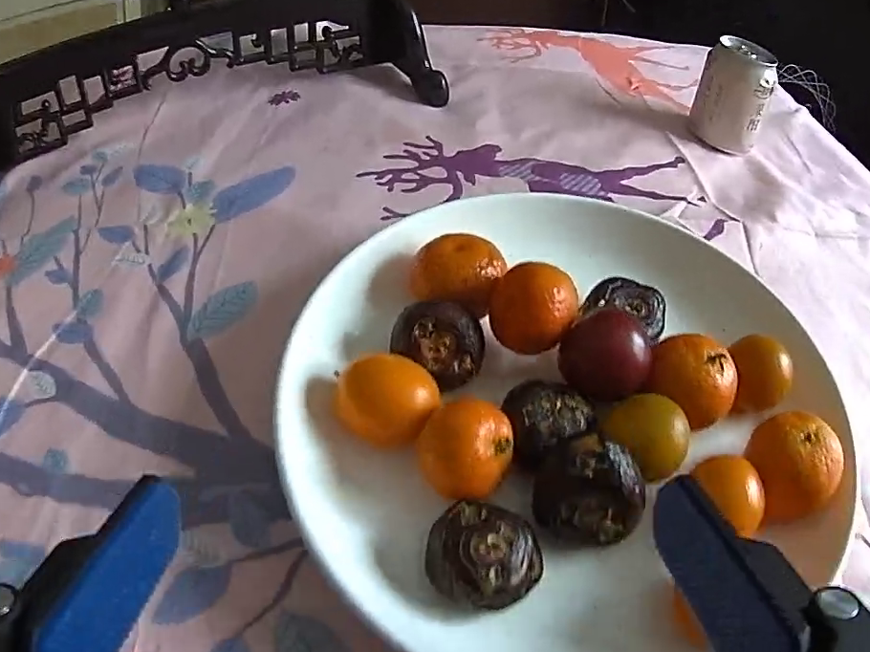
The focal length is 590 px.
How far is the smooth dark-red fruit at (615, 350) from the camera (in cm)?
24.0
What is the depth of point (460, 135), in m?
0.41
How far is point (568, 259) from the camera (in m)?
0.30
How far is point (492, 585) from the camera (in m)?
0.17
